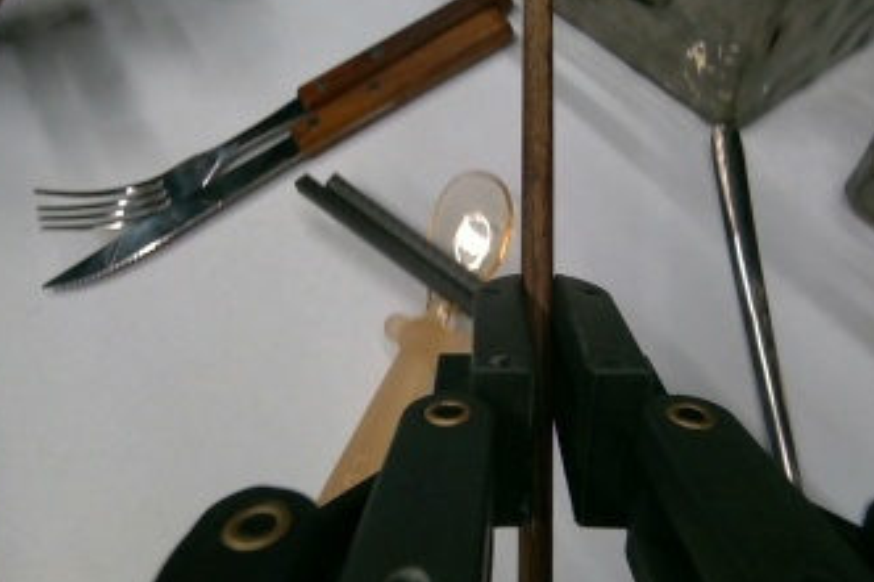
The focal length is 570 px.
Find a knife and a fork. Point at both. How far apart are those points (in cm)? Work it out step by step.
Knife: at (480, 35), depth ≈ 22.7 cm
Fork: at (93, 206), depth ≈ 23.3 cm
Gap across the image ≈ 17.2 cm
Depth gap = 23.3 - 22.7 = 0.6 cm
Total distance = sqrt(gap across the image^2 + depth gap^2) = sqrt(17.2^2 + 0.6^2) = 17.2 cm
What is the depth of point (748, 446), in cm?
6.2
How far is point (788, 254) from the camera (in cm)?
16.9
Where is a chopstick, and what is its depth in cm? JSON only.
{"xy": [346, 204], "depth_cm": 18.9}
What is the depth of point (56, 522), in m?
0.168
